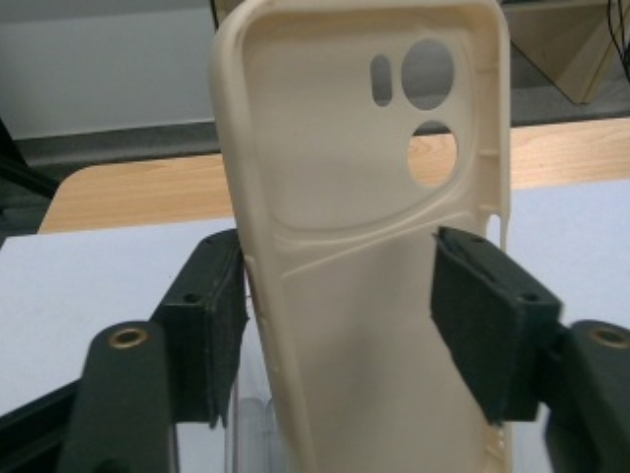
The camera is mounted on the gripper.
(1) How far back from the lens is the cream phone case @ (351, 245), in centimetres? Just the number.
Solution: 11.7
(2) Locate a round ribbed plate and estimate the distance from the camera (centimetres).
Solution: Not in view
